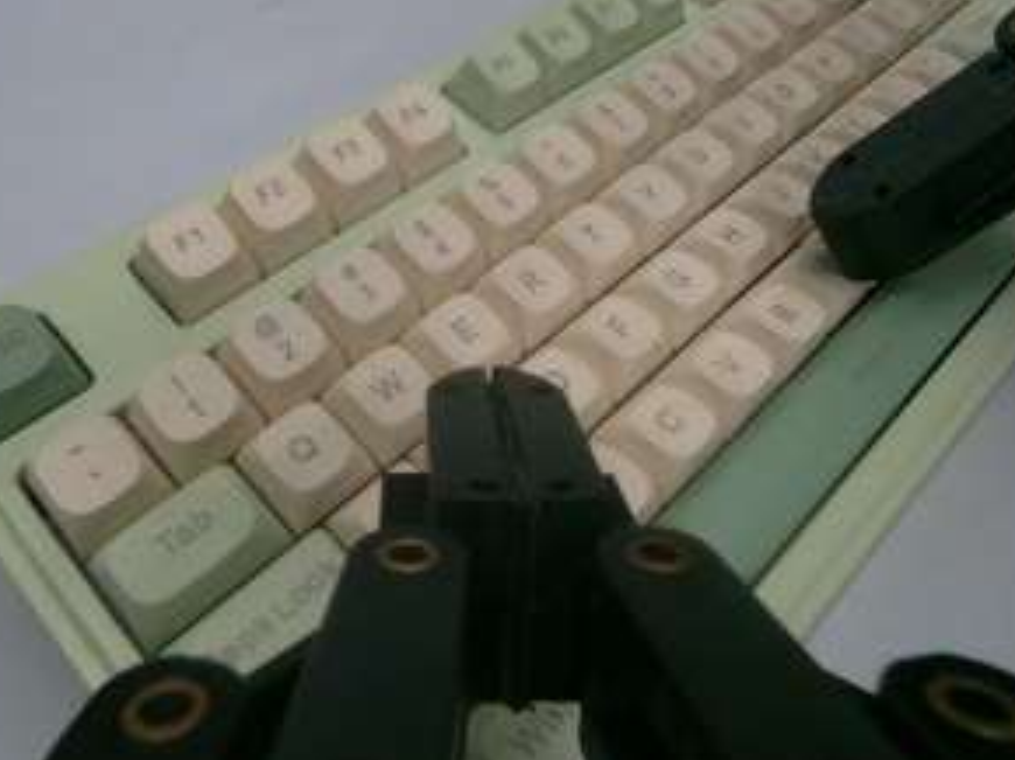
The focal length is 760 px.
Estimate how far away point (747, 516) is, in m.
0.13
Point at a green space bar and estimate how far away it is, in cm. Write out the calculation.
Position in the image: (747, 502)
Opposite edges: (812, 359), (880, 425)
Size in the image = √((880 − 812)² + (425 − 359)²) = 95 px
Actual size ≈ 1.7 cm
Depth = focal length × actual size ÷ size in the image = 760 × 1.7 ÷ 95 = 13.6 cm
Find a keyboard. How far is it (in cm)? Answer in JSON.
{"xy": [537, 218], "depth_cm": 15.9}
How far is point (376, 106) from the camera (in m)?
0.16
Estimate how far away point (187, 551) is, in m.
0.12
